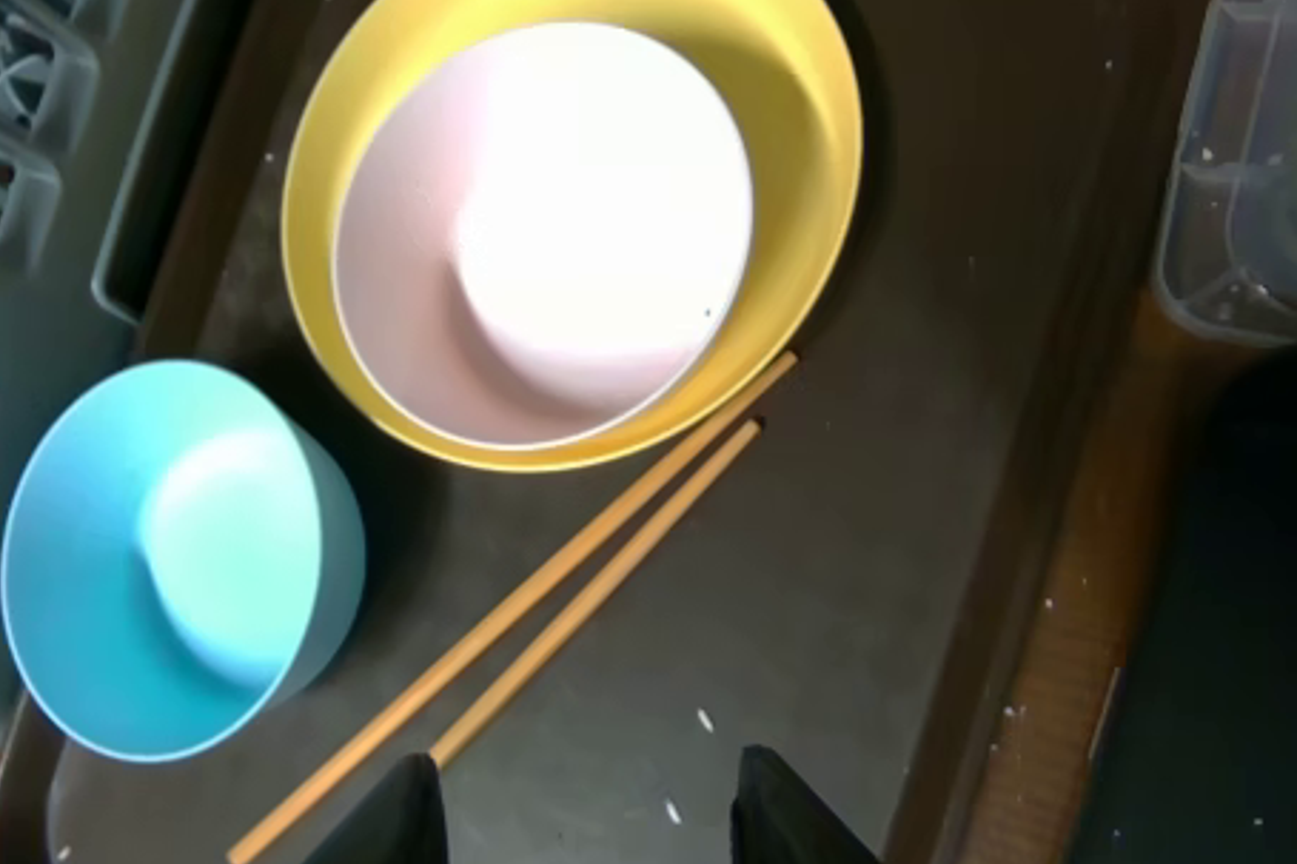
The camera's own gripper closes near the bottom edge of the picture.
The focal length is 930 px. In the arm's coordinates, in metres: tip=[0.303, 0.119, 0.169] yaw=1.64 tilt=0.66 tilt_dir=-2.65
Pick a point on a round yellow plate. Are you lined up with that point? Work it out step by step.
Round yellow plate: pixel (753, 29)
Spot straight below the gripper: (764, 717)
Offset right in the picture ≈ 0.005 m
Offset up in the picture ≈ 0.203 m
Picture right, in the arm's axes = (cos(yaw), sin(yaw)) = (cos(1.64), sin(1.64)) = (-0.069, 0.998)
Picture up, in the arm's axes = (-sin(yaw), cos(yaw)) = (-0.998, -0.069)
Move = offset right × picture right + offset up × picture up = 0.005 × (-0.069, 0.998) + 0.203 × (-0.998, -0.069) = (-0.203, -0.009) m
New position = tip + move = (0.303, 0.119) + (-0.203, -0.009) = (0.100, 0.110) m
Length of the move = √((-0.203)² + (-0.009)²) = 0.203 m
Lined up (within 0.02 m)? 0.203 ≥ 0.02, so no
